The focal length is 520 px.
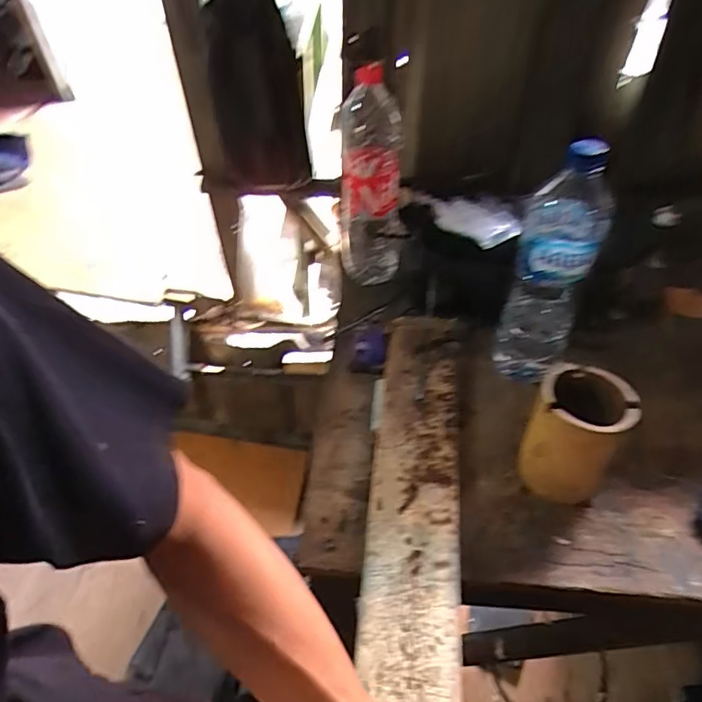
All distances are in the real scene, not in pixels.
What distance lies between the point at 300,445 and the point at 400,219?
987 mm

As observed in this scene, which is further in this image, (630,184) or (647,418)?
(630,184)

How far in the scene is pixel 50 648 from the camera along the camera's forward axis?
19.23 inches

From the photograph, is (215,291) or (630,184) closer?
(630,184)

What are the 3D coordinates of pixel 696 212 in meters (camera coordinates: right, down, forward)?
(0.669, -0.268, 1.013)

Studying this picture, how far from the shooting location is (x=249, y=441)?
1.68 meters

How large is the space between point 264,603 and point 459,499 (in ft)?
1.09

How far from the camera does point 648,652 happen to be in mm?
1303

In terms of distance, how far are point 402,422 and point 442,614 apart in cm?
23.2

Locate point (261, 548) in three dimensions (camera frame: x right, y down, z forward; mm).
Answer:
(-59, 130, 344)

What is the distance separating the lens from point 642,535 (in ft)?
1.92

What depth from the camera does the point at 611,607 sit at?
1.812 feet

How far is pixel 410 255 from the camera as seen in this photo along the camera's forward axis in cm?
82.4

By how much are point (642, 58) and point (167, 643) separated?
5.268 ft

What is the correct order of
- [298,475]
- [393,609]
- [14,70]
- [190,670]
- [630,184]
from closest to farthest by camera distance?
[393,609]
[630,184]
[190,670]
[298,475]
[14,70]

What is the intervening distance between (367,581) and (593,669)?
1031 mm

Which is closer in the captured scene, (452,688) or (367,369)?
(452,688)

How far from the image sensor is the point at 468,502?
61.4cm

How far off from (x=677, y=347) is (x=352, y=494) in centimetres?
54.4

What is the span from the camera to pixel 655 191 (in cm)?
100.6

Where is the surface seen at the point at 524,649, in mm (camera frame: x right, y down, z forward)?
(247, 424, 743)

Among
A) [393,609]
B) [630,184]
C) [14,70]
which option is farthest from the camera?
[14,70]

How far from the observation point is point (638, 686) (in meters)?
1.28
